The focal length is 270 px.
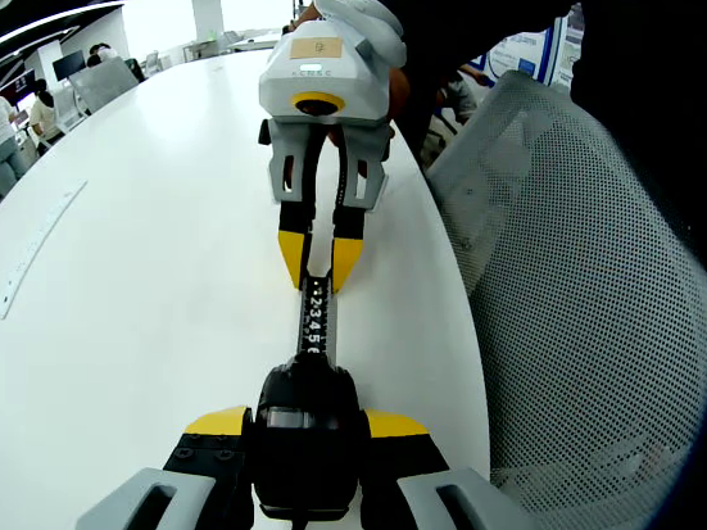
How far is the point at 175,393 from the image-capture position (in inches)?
6.02

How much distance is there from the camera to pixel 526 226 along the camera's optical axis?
22.2cm

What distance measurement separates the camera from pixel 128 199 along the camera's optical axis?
280 mm

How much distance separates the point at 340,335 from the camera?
7.99 inches

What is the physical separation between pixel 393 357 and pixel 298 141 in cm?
17.6

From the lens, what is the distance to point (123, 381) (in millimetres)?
146

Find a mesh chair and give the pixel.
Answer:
[590,275]

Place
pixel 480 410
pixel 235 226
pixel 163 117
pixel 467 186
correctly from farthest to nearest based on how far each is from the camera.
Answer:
pixel 163 117 → pixel 467 186 → pixel 235 226 → pixel 480 410

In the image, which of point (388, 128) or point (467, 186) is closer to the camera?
point (388, 128)

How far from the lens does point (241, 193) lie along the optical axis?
297mm

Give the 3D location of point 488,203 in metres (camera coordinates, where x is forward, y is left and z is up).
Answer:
(0.272, -0.151, 0.069)

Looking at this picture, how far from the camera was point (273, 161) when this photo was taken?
18.8cm

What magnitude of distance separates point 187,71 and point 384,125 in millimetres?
1480

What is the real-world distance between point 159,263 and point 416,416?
26.9 centimetres

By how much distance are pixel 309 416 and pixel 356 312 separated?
0.13 meters

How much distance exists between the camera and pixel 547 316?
183 millimetres

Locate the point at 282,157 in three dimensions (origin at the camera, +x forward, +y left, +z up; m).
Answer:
(0.187, 0.051, 0.081)

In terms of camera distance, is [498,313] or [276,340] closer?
[276,340]
